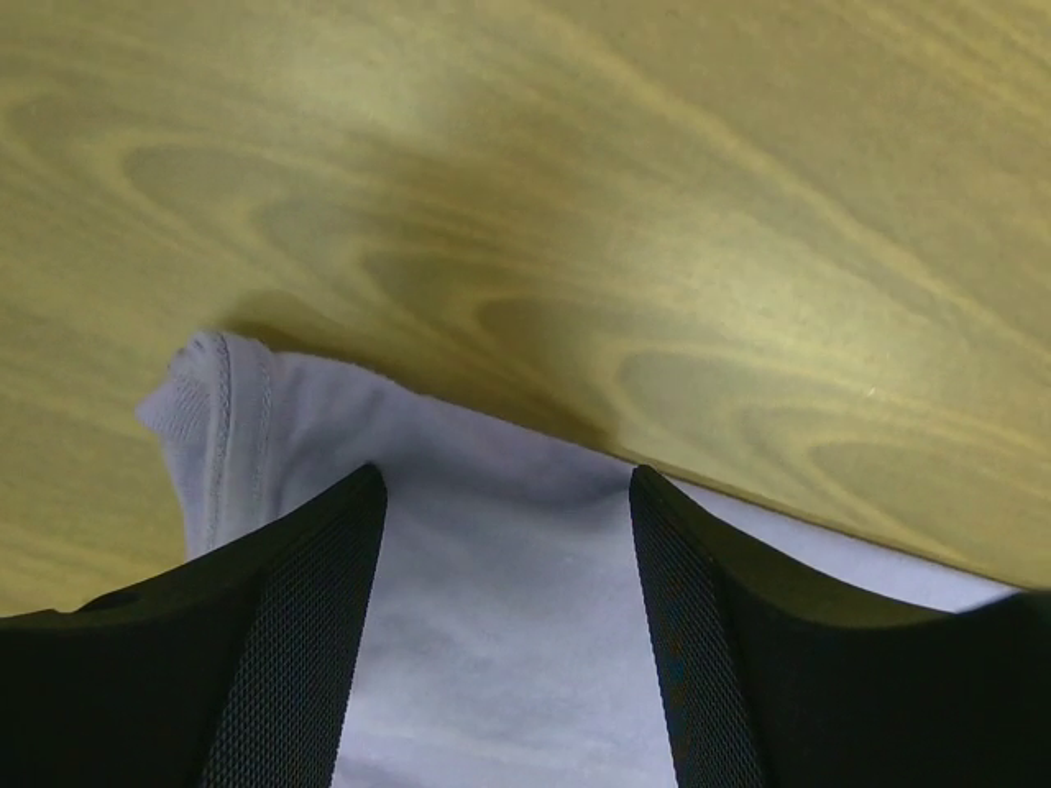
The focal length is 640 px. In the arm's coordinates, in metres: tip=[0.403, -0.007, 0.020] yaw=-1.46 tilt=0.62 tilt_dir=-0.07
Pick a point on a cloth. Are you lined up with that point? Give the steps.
Cloth: at (504, 673)
Spot straight below the gripper: (502, 463)
Offset right in the image ~ -0.001 m
Offset up in the image ~ -0.063 m
Image right, in the arm's axes = (cos(yaw), sin(yaw)) = (cos(-1.46), sin(-1.46)) = (0.111, -0.994)
Image up, in the arm's axes = (-sin(yaw), cos(yaw)) = (0.994, 0.111)
Move = offset right * image right + offset up * image up = -0.001 * (0.111, -0.994) + (-0.063) * (0.994, 0.111) = (-0.063, -0.006) m
Goal = tip + move = (0.403, -0.007) + (-0.063, -0.006) = (0.340, -0.013) m
Length of the move = sqrt((-0.063)**2 + (-0.006)**2) = 0.063 m
Lined up (within 0.02 m)? 0.063 >= 0.02, so no
